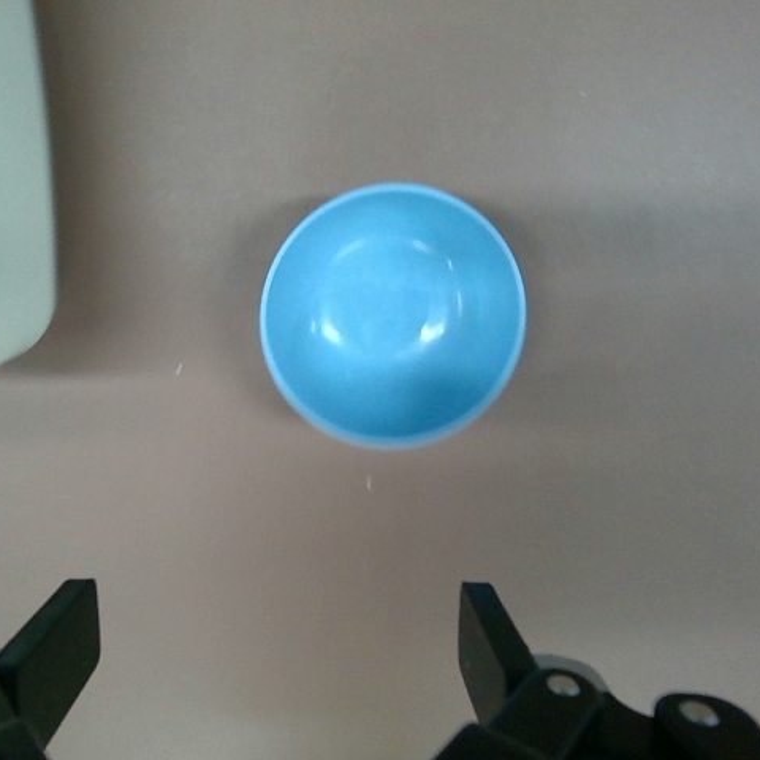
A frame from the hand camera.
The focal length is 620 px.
How much reach is still needed along the approach axis to get level with the blue bowl at pixel (395,309)?
=> 19.5 centimeters.
Tell me whether the blue bowl at pixel (395,309) sits left of the fingers. True or false?
=> False.
In the gripper's own coordinates, how far up or down is the blue bowl at pixel (395,309) from its approach axis?
=> Up 9.0 centimeters.
